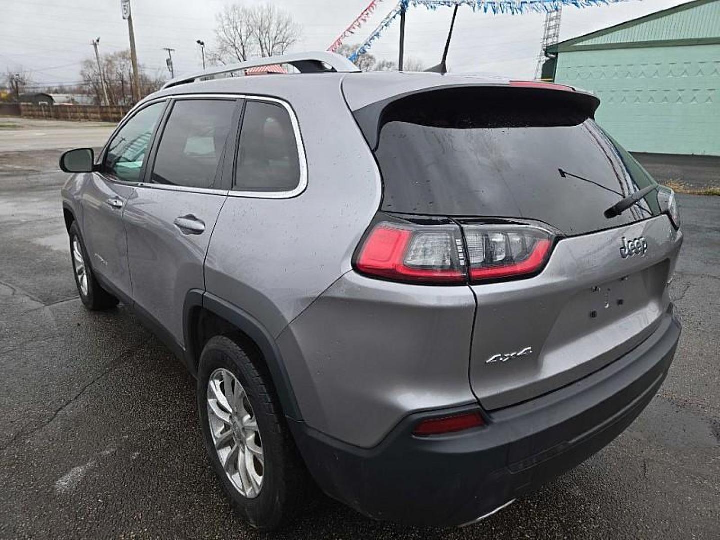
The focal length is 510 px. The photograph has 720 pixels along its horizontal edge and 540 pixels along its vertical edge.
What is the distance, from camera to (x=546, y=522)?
2154mm

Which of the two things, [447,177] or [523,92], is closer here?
[447,177]

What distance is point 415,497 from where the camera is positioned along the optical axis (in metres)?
1.51

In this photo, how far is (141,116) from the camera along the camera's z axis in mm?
3295

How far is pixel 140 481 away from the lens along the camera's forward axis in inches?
92.6

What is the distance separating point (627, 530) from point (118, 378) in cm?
294

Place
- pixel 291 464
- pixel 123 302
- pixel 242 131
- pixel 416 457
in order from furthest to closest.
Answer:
pixel 123 302 > pixel 242 131 > pixel 291 464 > pixel 416 457

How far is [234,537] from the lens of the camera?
2057 mm

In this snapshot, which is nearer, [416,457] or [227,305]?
[416,457]

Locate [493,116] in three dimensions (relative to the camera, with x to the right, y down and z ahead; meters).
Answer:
(0.47, -0.54, 1.79)

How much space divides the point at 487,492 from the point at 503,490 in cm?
6

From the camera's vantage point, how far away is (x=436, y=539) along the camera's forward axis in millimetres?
2053

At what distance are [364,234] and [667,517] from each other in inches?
73.8

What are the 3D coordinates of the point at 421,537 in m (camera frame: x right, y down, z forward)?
(0.25, 1.09, 2.06)

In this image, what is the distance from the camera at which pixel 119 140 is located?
11.8ft

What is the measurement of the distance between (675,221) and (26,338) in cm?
429

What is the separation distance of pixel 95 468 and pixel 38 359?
1489 mm

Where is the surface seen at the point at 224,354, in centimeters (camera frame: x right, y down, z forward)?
(-54, 33, 202)

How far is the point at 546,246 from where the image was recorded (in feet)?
5.05

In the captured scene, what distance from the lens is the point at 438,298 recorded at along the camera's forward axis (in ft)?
4.63

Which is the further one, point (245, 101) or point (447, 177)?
point (245, 101)

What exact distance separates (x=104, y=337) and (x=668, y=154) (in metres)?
21.4

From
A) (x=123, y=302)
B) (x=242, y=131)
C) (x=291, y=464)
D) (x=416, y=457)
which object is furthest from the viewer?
(x=123, y=302)
